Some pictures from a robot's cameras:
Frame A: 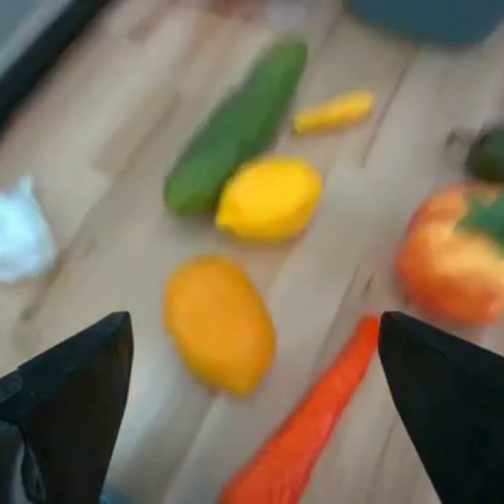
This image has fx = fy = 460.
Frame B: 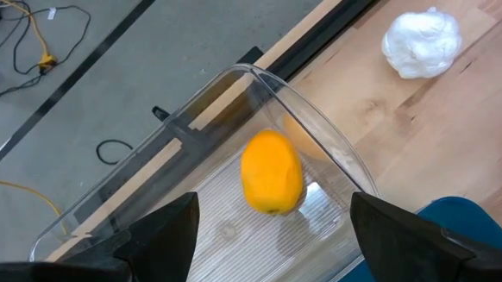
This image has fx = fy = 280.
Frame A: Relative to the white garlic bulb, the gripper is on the right.
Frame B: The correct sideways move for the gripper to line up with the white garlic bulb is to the right.
